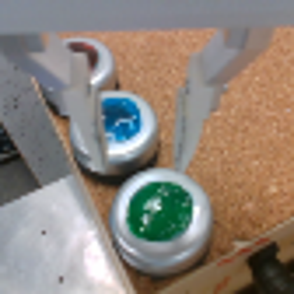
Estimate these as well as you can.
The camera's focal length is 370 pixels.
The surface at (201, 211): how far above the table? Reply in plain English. Its height is 35 millimetres.
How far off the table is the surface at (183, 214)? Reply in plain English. It's 40 millimetres up.
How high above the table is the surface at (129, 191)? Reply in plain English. It's 36 millimetres up.
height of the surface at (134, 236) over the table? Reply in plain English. Its height is 37 millimetres.
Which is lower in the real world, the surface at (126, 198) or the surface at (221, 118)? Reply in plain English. It's the surface at (221, 118).
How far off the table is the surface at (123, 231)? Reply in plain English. It's 36 millimetres up.
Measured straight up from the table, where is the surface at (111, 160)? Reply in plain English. Its height is 34 millimetres.
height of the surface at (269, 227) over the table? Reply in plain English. Its height is 0 millimetres.
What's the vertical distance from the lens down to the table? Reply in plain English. The camera is at 253 millimetres.
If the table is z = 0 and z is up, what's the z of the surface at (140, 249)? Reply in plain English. Its height is 34 millimetres.
